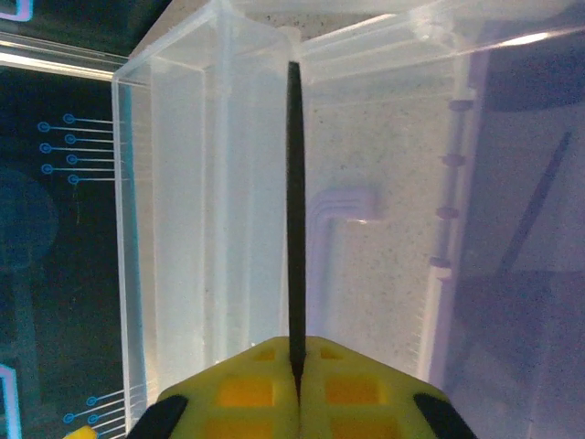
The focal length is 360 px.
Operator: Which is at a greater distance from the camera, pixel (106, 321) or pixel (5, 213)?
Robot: pixel (106, 321)
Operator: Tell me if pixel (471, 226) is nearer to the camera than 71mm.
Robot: no
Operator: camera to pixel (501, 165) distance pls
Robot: 155mm
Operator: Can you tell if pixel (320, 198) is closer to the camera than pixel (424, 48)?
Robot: no
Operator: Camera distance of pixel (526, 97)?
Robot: 146mm
